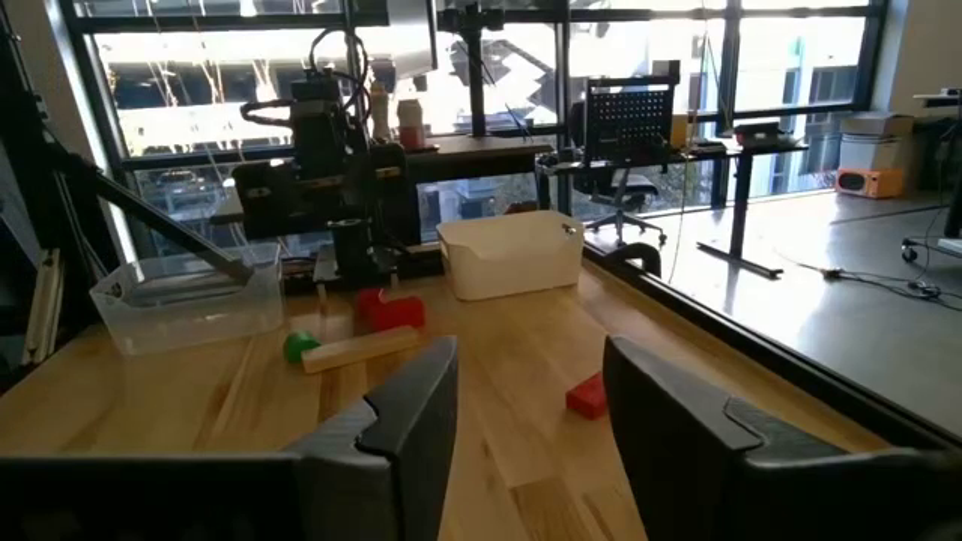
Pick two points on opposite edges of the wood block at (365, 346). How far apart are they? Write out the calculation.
Physical size ≈ 12.4 cm
Edge pixels: (302, 362), (418, 334)
Size in pixels = √((418 − 302)² + (362 − 334)²) = 119 px
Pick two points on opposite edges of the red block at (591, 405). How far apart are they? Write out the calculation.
Physical size ≈ 3.1 cm
Edge pixels: (581, 384), (597, 417)
Size in pixels = √((597 − 581)² + (417 − 384)²) = 37 px
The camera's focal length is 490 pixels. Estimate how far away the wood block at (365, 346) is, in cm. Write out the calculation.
Depth = focal length × physical size ÷ size in pixels = 490 × 12.4 ÷ 119 = 51.1 cm
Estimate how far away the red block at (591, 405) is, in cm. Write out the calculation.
Depth = focal length × physical size ÷ size in pixels = 490 × 3.1 ÷ 37 = 41.1 cm
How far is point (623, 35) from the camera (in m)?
3.755
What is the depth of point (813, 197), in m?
4.917
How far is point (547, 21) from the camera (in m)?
3.561
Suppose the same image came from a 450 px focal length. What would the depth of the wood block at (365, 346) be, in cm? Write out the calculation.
Depth = focal length × physical size ÷ size in pixels = 450 × 12.4 ÷ 119 = 46.9 cm
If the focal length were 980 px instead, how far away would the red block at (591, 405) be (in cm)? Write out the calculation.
Depth = focal length × physical size ÷ size in pixels = 980 × 3.1 ÷ 37 = 82.1 cm
